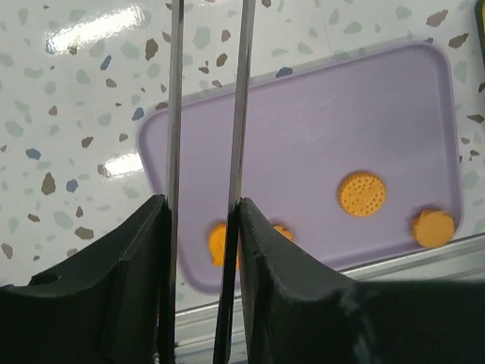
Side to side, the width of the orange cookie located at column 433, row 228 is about 4.3 centimetres.
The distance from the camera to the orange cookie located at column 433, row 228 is 38.0 centimetres.
